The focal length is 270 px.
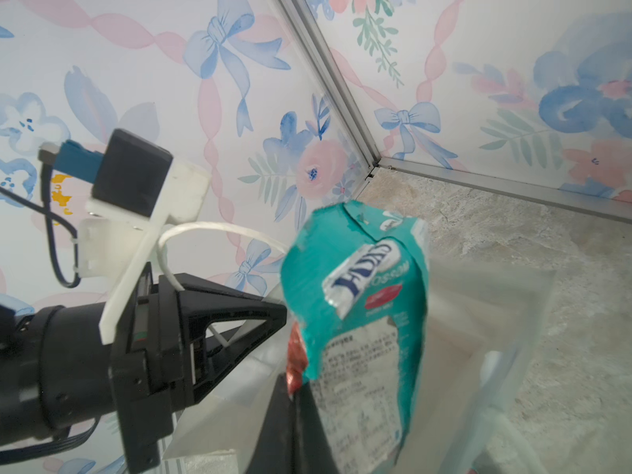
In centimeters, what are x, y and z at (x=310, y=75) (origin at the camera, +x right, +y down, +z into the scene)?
(-1.4, -30.0, 52.9)

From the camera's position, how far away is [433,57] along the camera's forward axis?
39.1cm

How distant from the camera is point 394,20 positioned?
0.384 metres

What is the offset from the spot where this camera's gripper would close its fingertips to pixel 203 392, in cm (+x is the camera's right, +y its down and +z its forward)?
(-6.1, 4.0, 6.5)

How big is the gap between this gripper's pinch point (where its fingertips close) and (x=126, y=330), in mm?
85

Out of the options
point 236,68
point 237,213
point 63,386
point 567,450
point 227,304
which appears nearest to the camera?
point 63,386

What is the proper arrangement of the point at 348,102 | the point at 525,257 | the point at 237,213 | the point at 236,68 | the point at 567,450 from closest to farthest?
the point at 567,450
the point at 525,257
the point at 236,68
the point at 237,213
the point at 348,102

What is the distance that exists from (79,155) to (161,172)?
0.034 meters

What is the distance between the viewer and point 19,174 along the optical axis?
0.317m

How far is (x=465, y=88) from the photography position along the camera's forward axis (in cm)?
39.7

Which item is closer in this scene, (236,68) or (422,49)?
(422,49)

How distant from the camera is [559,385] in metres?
0.305

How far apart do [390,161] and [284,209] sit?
0.890 feet

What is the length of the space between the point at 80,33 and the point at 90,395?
0.421 meters

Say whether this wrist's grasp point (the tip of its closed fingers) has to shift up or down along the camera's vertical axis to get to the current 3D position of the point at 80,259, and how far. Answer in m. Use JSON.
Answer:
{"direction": "up", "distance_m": 0.040}

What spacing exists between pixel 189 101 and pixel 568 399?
601 mm

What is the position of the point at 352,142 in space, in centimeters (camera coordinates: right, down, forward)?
(8.3, -21.1, 64.5)

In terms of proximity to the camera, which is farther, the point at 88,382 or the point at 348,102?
the point at 348,102

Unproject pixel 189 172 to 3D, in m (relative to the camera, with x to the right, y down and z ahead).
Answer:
(-0.062, -0.029, 0.124)

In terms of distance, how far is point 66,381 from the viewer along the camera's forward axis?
0.114 meters

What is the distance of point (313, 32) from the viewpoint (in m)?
0.478

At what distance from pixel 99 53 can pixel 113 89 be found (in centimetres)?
4.1

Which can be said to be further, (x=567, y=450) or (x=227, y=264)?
(x=227, y=264)

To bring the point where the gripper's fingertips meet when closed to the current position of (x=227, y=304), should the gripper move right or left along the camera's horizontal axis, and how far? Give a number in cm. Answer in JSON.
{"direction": "left", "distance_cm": 4.6}

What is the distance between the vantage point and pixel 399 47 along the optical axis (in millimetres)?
412

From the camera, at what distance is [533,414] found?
0.303 meters

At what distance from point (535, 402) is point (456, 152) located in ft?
1.191
